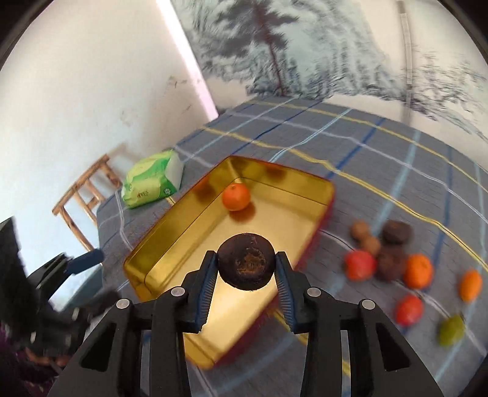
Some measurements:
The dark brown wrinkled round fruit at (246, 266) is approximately 3.5 cm in width.
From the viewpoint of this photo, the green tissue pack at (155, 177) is 32.3 cm away.
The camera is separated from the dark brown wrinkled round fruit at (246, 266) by 10.6 cm.
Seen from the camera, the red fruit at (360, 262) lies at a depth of 15.2 cm.
